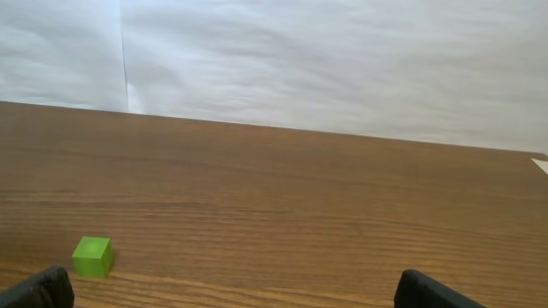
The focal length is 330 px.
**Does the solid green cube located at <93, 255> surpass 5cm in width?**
no

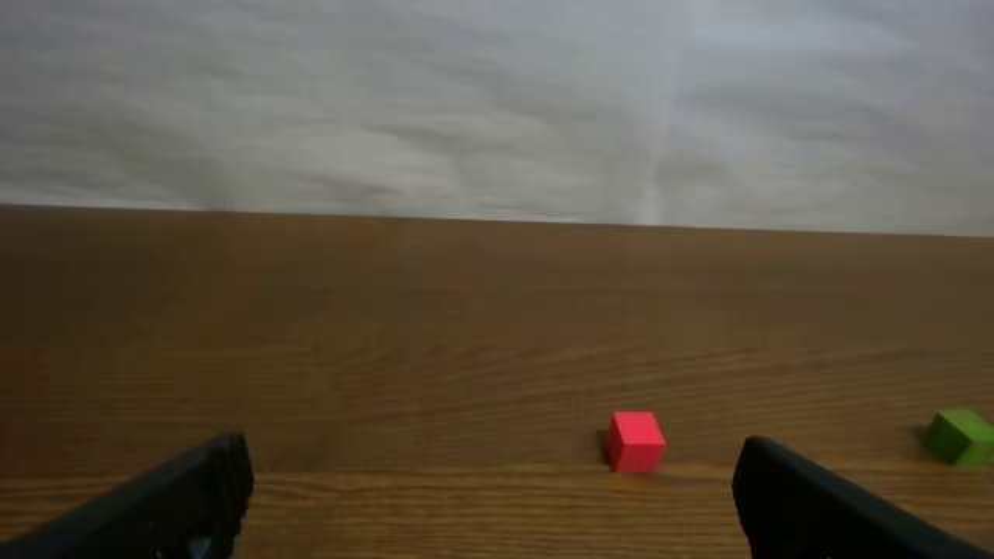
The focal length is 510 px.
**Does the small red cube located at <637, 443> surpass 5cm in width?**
no

